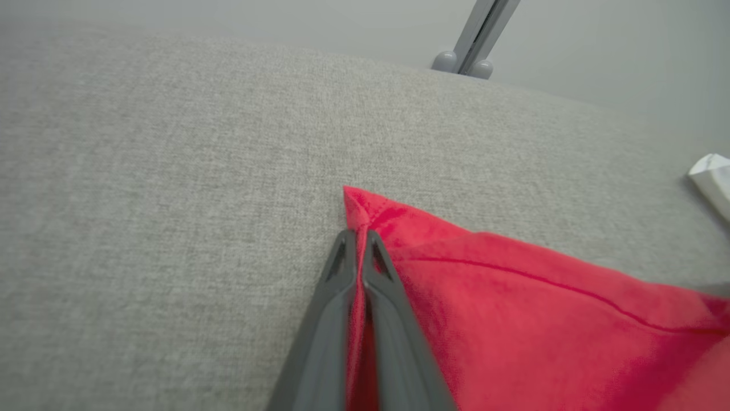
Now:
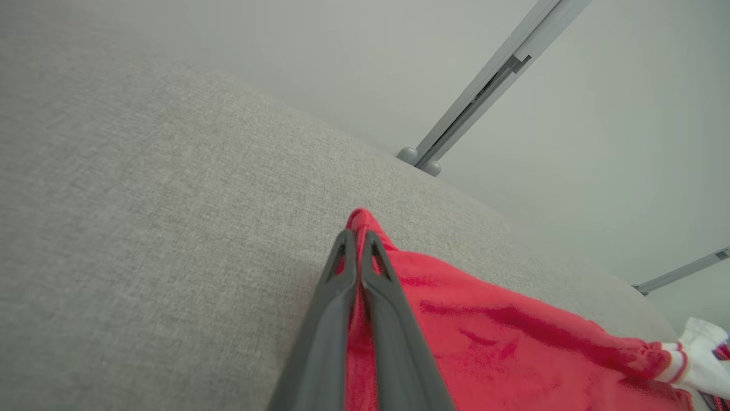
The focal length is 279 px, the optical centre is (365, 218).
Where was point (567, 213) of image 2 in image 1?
[676, 81]
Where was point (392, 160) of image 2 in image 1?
[418, 74]
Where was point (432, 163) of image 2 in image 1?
[479, 64]
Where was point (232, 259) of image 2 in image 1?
[151, 339]
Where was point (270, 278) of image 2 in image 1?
[221, 358]
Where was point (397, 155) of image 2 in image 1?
[430, 66]
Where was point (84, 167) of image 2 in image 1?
out of view
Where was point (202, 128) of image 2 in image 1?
[103, 119]
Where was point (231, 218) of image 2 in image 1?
[147, 259]
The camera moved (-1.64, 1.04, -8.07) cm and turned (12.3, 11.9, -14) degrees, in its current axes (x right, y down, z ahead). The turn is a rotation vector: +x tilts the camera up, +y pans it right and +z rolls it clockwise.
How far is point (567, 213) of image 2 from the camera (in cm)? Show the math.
Same point in image 1: (676, 81)
Lens distortion: too large to triangulate
Depth ≈ 76.2 cm
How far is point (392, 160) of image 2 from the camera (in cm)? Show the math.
Same point in image 1: (418, 74)
Lens distortion: small
Corrected for the turn = (418, 74) rotated by (-12.3, -11.9, 14) degrees = (381, 154)
Disparity in x = 381 - 392 = -11 px
Pixels from centre = 381 - 365 = 16 px
Depth = (focal length × move right - pixels from centre × move ahead) / disparity = (279 × (-1.64) - 16 × (-8.07)) / (-11) = (-457.56 - (-129.12)) / (-11) = -328.44 / (-11) = 29.9 cm
